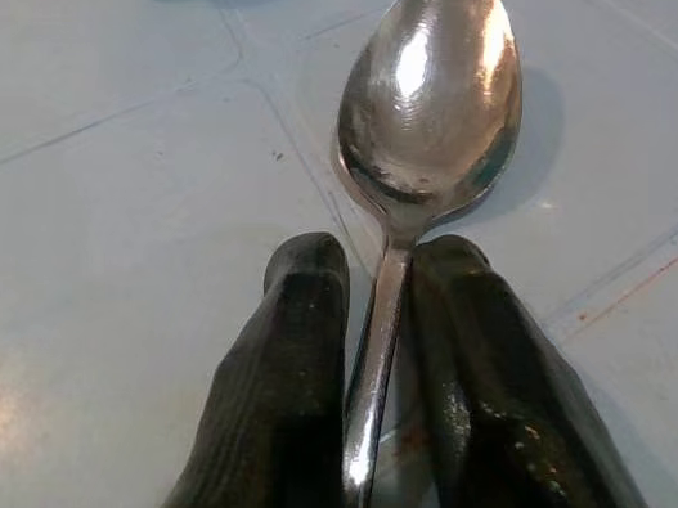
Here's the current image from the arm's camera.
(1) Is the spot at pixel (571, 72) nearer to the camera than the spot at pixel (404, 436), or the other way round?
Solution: spot at pixel (404, 436)
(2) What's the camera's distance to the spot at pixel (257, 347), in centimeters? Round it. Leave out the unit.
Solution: 7
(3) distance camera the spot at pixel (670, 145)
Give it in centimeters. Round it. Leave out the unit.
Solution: 12
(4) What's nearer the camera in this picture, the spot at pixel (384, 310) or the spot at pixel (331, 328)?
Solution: spot at pixel (331, 328)
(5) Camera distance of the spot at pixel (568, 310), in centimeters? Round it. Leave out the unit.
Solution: 10
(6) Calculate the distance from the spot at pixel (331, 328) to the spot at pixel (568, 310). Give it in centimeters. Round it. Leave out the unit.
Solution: 5
